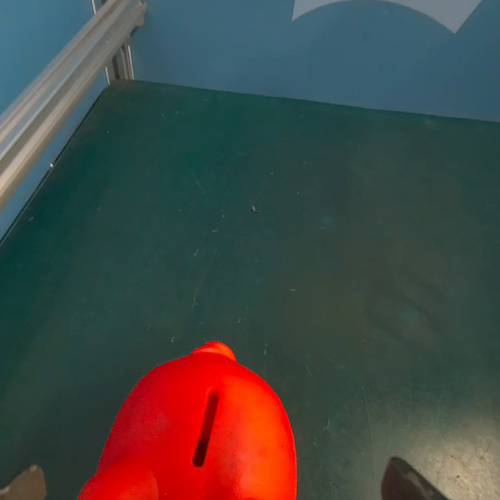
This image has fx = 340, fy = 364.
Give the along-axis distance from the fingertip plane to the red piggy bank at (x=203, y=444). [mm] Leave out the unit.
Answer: 33
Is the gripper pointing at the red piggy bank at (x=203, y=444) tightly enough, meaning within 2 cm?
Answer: no
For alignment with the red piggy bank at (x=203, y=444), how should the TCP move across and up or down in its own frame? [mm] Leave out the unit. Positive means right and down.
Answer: -3, 42
